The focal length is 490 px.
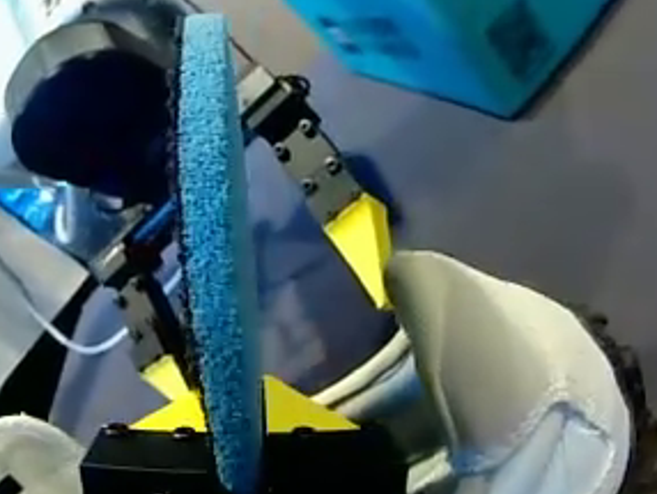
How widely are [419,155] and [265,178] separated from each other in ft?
0.878

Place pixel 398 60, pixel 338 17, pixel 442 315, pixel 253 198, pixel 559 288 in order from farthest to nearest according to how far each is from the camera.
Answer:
pixel 253 198
pixel 338 17
pixel 398 60
pixel 559 288
pixel 442 315

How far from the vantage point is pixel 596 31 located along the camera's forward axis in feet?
0.945

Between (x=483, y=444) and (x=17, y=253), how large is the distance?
1.084 meters

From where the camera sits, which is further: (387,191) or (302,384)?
(387,191)

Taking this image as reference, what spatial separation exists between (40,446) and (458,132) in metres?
0.329

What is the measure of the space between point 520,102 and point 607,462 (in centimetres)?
26.8

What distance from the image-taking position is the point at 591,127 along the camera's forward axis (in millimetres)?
247

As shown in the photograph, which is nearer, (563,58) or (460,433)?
(460,433)

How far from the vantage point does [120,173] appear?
7.70 inches

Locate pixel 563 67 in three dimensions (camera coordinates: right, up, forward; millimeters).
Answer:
(170, 119, 296)

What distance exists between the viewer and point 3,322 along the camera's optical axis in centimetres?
84.2

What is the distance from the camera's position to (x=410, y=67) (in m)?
0.400

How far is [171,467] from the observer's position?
73 mm

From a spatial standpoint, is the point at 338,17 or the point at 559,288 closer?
the point at 559,288

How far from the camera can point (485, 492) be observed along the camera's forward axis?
88 millimetres

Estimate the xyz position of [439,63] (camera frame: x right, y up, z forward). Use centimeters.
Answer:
(8.6, 13.2, 33.3)

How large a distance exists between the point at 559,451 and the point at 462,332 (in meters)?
0.035

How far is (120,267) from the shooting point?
0.218 m

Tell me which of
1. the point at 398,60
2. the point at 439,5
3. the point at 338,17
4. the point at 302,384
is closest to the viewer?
the point at 439,5

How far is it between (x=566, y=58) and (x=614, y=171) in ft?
0.409

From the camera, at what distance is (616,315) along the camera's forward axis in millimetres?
176

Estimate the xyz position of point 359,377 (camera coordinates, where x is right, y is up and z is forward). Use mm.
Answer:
(10, -40, 144)
